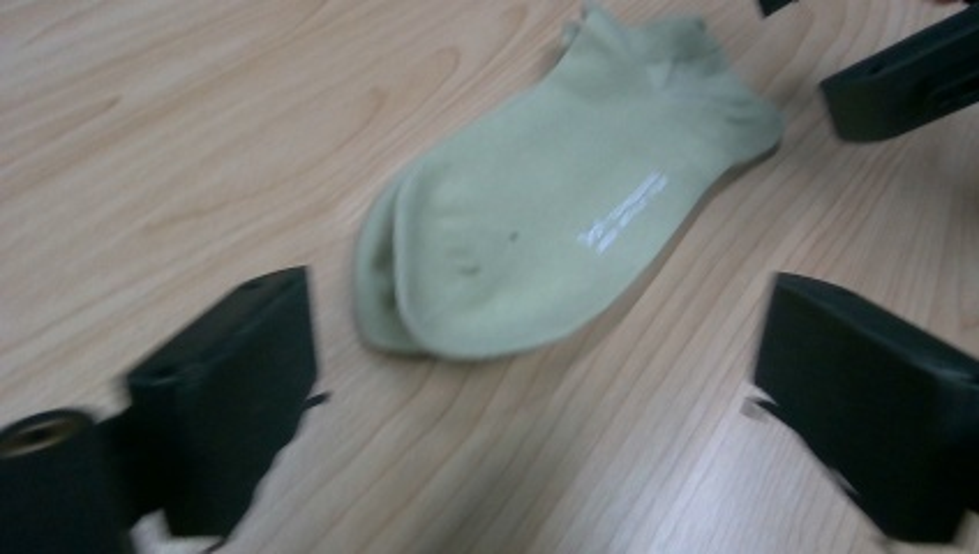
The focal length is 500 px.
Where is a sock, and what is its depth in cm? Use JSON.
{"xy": [518, 225], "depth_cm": 17.4}
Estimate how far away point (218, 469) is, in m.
0.063
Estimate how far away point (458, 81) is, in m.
0.210
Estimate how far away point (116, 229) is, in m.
0.158
